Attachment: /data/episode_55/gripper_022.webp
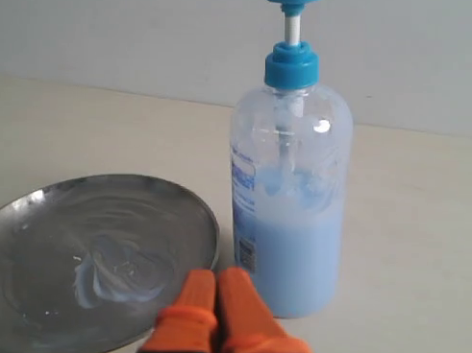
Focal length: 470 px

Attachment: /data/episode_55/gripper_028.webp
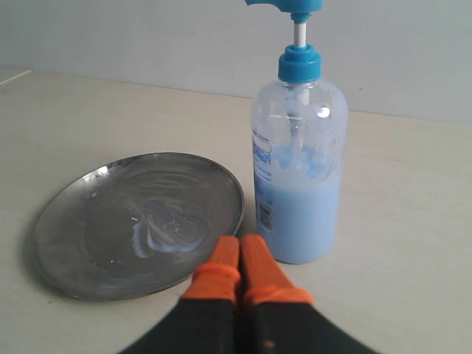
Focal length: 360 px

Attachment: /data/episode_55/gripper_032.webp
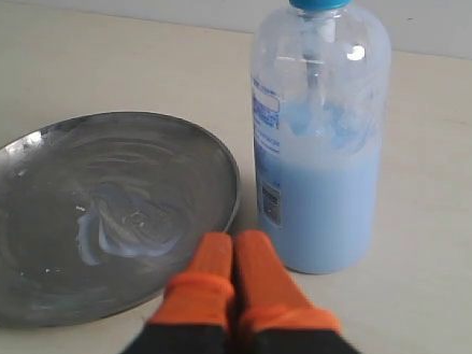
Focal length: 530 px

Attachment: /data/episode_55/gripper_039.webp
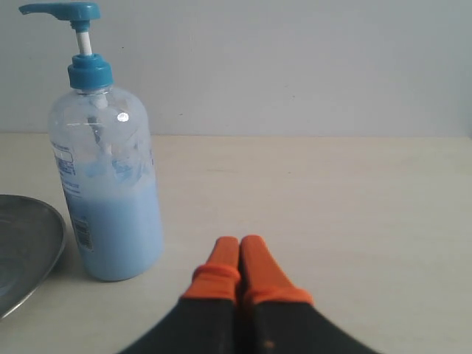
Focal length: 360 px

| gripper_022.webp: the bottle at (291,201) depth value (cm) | 33.3 |
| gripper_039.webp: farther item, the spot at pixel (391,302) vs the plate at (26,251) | plate at (26,251) |
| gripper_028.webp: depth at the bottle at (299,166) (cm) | 32.1 |
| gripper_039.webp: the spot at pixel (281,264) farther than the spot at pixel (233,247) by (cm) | 29.2 |
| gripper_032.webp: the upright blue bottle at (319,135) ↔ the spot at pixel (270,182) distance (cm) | 5.8 |
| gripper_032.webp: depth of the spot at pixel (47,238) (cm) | 44.8 |
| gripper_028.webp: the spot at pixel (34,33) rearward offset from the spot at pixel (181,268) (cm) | 53.1 |
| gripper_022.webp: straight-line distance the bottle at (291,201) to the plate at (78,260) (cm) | 24.2 |
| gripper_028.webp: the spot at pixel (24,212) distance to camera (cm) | 50.1 |
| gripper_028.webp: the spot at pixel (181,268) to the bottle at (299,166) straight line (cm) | 17.8 |
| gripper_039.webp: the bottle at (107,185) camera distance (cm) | 32.5 |
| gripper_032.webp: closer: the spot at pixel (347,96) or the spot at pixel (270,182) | spot at pixel (347,96) |
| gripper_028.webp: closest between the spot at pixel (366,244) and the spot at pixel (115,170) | spot at pixel (366,244) |
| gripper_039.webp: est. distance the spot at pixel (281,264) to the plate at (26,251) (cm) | 28.9 |
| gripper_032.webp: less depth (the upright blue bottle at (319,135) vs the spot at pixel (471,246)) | upright blue bottle at (319,135) |
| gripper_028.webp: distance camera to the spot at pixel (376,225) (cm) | 43.1 |
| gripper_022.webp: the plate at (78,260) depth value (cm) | 46.2 |
